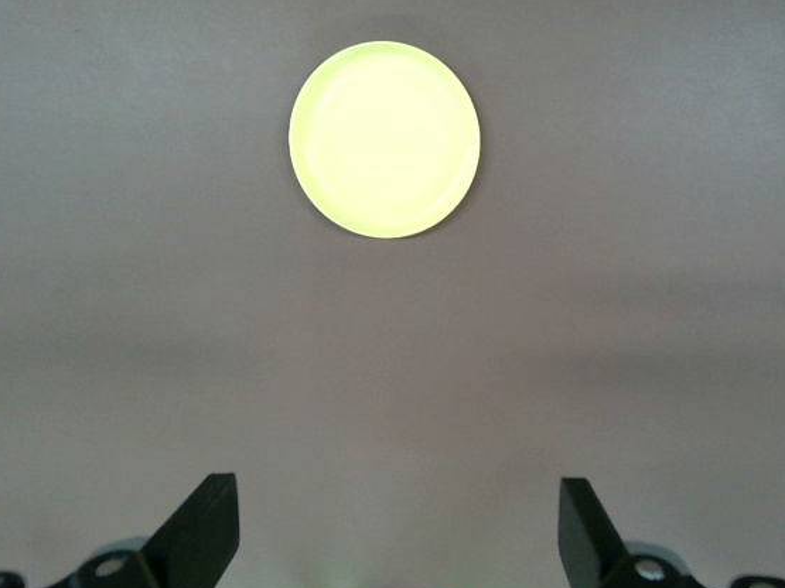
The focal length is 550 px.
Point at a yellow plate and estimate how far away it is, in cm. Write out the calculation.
Pixel: (385, 134)
Endpoints: (315, 70), (453, 208)
Apparent span = √((453 - 315)² + (208 - 70)²) = 195 px
True span ≈ 18.7 cm
Depth = focal length · true span / apparent span = 550 · 18.7 / 195 = 52.7 cm
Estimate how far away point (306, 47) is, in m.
0.526
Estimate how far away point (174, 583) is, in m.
0.114
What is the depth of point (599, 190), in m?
0.558
